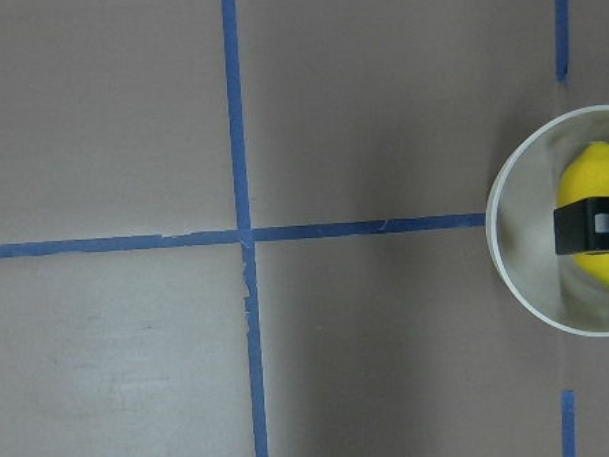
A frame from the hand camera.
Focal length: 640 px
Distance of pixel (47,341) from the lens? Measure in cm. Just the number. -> 48.2
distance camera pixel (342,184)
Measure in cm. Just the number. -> 48.4
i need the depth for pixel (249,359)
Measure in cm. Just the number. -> 49.0
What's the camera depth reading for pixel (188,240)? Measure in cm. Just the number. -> 48.1
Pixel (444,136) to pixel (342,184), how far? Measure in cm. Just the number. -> 8.5
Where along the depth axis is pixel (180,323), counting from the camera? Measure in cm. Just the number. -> 48.5
